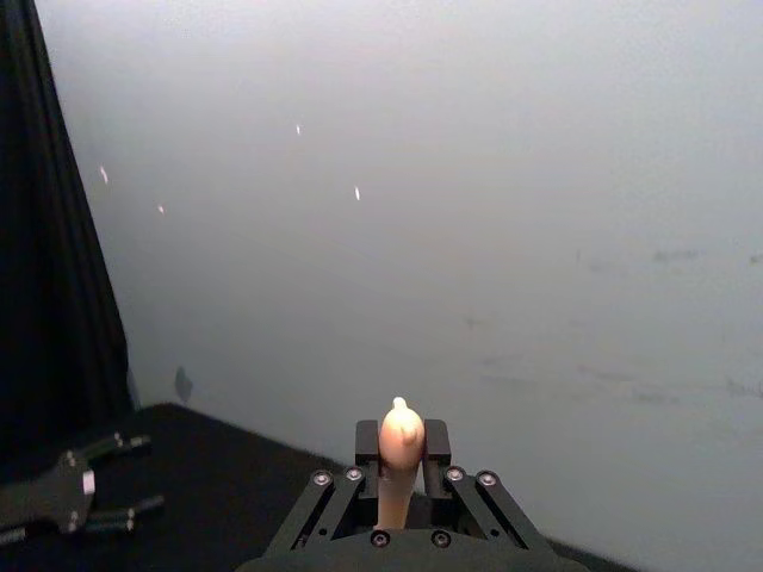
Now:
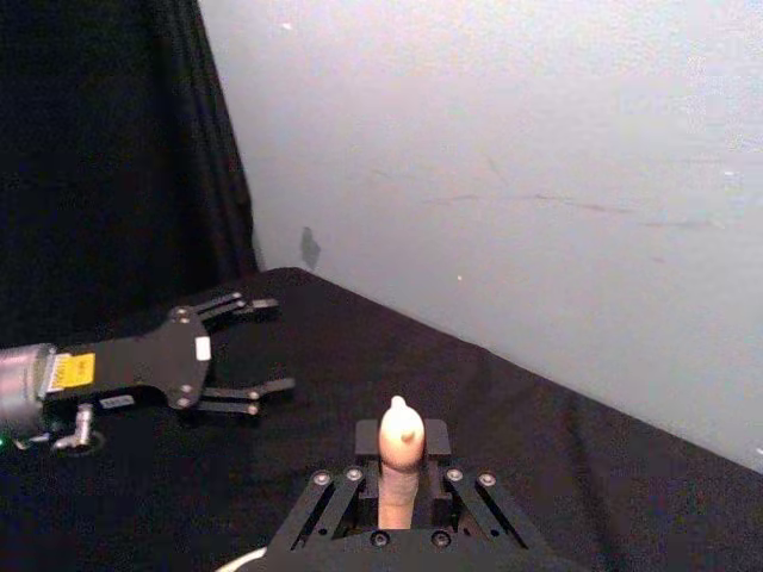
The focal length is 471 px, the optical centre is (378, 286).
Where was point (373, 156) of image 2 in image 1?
[233, 310]
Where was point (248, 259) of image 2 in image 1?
[123, 401]
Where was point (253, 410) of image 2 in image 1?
[130, 525]
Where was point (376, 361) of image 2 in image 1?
[240, 479]
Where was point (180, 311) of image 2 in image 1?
[69, 454]
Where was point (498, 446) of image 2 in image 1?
hidden
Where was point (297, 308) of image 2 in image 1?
[171, 441]
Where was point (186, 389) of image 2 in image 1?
[74, 516]
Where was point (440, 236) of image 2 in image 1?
[288, 370]
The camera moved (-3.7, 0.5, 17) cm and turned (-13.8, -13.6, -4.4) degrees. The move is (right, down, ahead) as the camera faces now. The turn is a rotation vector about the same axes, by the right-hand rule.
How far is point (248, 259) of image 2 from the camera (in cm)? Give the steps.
Same point in image 1: (123, 401)
Lens distortion: small
With the camera's turn undone = (123, 401) rotated by (13.8, 13.6, 4.4) degrees = (255, 266)
Shift in x = 255 - 248 = 7 px, too small to triangulate
Estimated depth ~ 95.6 cm
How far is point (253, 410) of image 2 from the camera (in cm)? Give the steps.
Same point in image 1: (130, 525)
Lens distortion: small
With the camera's turn undone = (130, 525) rotated by (13.8, 13.6, 4.4) degrees = (262, 369)
Shift in y = 369 - 410 = -41 px
Pixels from centre = 369 - 286 = 83 px
Depth = (focal length * move down - pixels from centre * move ahead) / shift = (471 * 0.5 - 83 * 17) / (-41) = (235.5 - 1411) / (-41) = -1175.5 / (-41) = 28.7 cm
